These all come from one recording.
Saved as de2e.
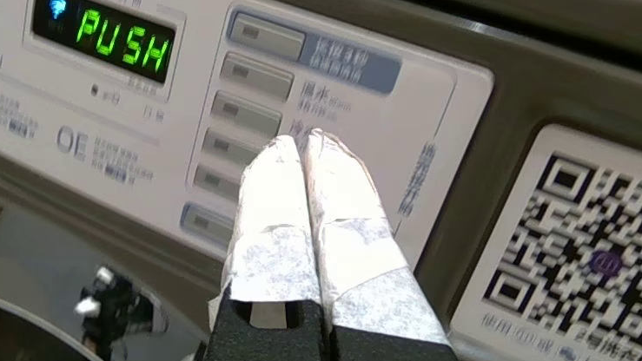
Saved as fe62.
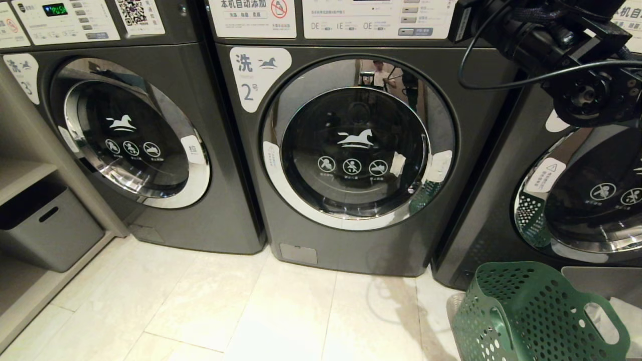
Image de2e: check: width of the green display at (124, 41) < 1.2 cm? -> No.
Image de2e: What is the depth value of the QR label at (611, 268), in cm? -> 19.2 cm.
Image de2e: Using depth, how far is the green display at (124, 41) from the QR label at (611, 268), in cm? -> 20.1 cm.
